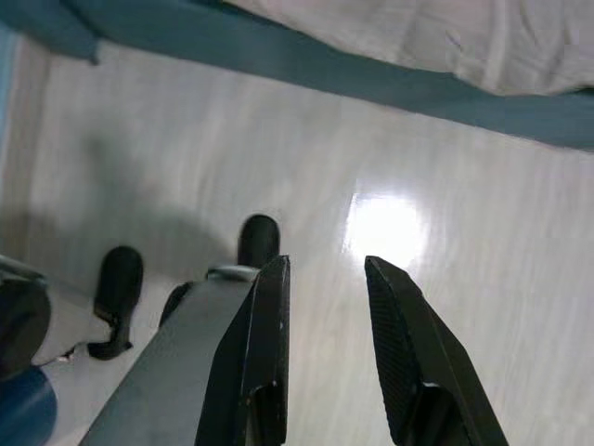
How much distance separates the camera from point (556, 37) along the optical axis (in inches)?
13.67

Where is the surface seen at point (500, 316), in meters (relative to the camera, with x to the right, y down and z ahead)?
(0.384, 0.181, 0.689)

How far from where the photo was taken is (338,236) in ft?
2.170

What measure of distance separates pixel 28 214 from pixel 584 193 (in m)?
0.986

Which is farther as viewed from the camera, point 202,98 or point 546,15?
point 202,98

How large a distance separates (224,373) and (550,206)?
0.770 m

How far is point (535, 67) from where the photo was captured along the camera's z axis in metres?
0.389

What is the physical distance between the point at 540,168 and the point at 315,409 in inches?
23.53

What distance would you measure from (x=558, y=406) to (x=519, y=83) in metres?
0.642

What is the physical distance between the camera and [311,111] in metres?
0.639

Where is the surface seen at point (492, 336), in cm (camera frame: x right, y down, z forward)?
(37.0, 22.0, 69.3)

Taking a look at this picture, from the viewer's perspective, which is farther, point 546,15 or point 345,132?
point 345,132

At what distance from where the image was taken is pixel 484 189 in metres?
0.663

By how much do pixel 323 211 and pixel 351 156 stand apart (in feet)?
0.350

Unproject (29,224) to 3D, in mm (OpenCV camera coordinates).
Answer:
(-463, 9, 650)

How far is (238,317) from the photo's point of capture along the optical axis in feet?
0.274

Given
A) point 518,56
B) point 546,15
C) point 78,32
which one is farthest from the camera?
point 78,32

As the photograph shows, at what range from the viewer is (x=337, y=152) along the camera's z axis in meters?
0.647

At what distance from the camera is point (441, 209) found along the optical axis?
2.177ft

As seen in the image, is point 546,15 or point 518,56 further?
point 518,56

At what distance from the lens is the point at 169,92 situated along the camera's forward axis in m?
0.634

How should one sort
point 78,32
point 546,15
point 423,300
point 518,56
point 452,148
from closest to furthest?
point 423,300 → point 546,15 → point 518,56 → point 78,32 → point 452,148

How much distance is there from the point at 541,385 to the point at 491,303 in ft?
0.633
